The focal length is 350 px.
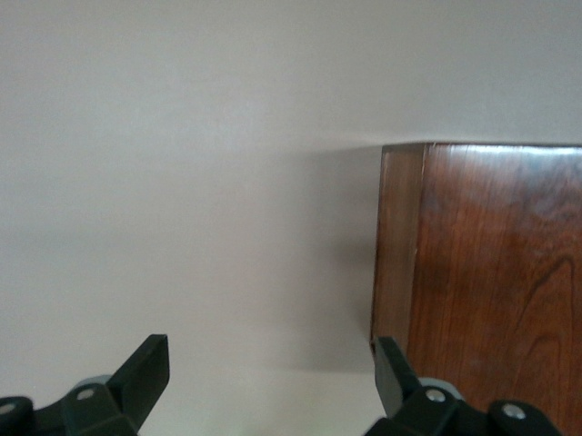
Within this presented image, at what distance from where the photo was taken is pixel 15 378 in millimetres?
663

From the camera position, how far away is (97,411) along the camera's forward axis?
9.7 cm

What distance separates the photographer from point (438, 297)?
381 millimetres

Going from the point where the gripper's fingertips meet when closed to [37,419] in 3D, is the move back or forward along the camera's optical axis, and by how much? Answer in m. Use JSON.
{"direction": "back", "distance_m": 0.064}

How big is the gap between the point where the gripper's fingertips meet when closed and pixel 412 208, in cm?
27.4

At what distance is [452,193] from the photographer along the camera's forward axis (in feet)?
1.178

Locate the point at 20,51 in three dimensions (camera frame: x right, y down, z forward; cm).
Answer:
(-43.0, -26.9, 55.1)

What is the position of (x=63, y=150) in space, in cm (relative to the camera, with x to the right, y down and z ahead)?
(-38.2, -11.9, 57.9)

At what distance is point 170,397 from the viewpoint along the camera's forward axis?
2.162ft

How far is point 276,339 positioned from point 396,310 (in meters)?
0.264

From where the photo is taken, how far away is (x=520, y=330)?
38.5 centimetres

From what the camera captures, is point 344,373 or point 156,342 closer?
point 156,342

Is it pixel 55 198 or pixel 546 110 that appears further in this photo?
pixel 55 198

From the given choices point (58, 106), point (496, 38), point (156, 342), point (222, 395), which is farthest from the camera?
point (222, 395)

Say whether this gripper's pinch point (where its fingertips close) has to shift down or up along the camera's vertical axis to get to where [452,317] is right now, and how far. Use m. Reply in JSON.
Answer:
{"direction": "down", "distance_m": 0.043}

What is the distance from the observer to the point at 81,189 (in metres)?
0.590

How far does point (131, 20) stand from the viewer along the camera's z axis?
1.760ft

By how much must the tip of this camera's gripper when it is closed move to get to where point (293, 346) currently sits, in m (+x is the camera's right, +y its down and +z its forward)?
(0.009, 0.161, 0.465)

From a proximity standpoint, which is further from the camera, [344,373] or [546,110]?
[344,373]

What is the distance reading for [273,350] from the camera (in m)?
0.632

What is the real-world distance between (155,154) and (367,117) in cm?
34.8

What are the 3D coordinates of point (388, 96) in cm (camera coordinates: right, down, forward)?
(14.7, -19.4, 54.3)

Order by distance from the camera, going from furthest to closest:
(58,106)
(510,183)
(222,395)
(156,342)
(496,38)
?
(222,395) > (58,106) > (496,38) > (510,183) > (156,342)

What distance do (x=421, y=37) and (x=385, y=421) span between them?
0.573 m

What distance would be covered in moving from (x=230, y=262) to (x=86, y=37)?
0.419 metres

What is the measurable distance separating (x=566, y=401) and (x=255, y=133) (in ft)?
1.749

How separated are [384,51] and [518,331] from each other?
423mm
